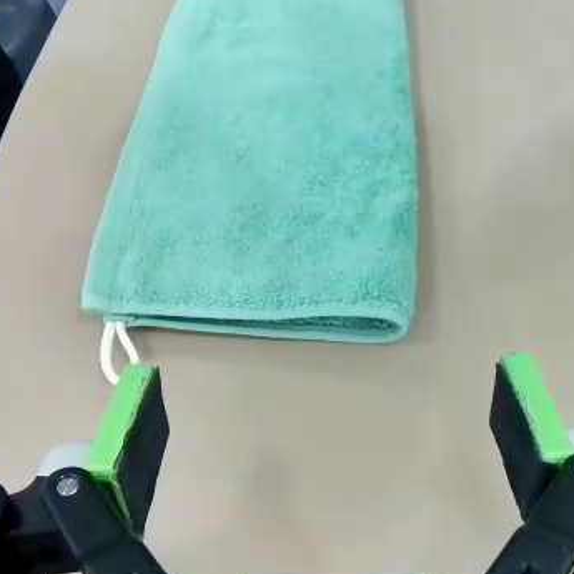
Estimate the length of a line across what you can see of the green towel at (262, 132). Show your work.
Physical size ≈ 18.1 cm
Endpoints: (132, 125), (415, 142)
Size in the image = √((415 - 132)² + (142 - 125)²) = 284 px
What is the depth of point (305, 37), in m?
0.425
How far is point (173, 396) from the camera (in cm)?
28.1
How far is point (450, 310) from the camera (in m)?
0.308
